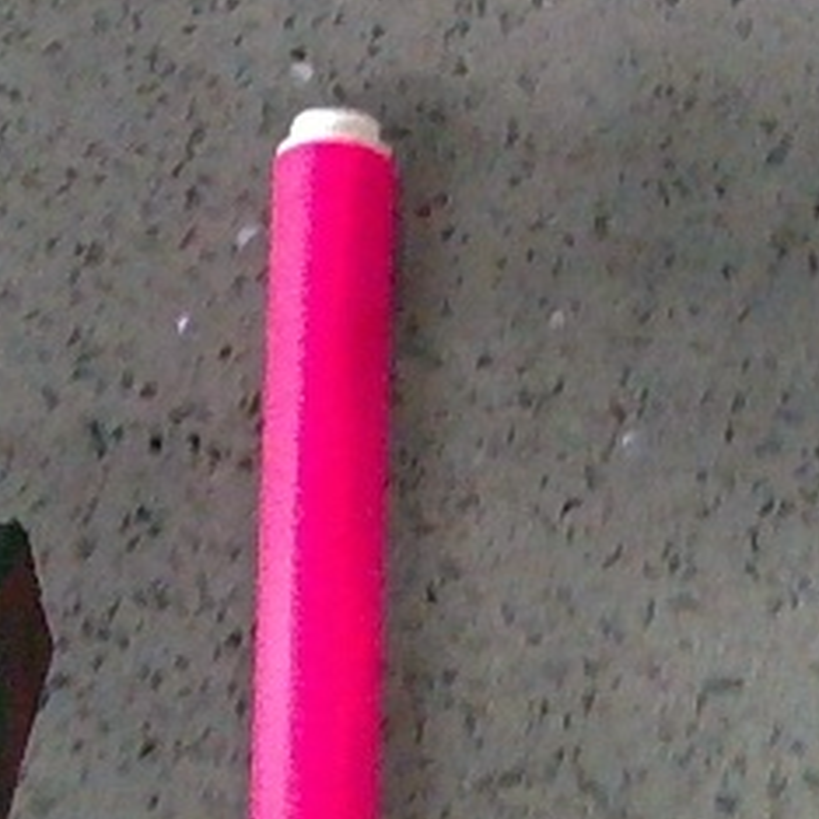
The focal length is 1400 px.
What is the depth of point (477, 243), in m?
0.186
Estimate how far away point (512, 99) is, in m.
0.190
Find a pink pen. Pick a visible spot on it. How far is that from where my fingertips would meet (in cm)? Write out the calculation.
Where the fingertips would meet: pixel (583, 571), depth: about 10.0 cm
Pink pen: pixel (320, 554), depth: about 16.6 cm
Forward = object depth - fingertip depth = 16.6 - 10.0 = 6.6 cm
Right of the fingertips: about -2.6 cm
Down from the fingertips: about 1.3 cm
Total distance = sqrt(forward^2 + right^2 + down^2) = sqrt(6.6^2 + (-2.6)^2 + 1.3^2) = 7.2 cm
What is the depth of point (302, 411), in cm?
17.0
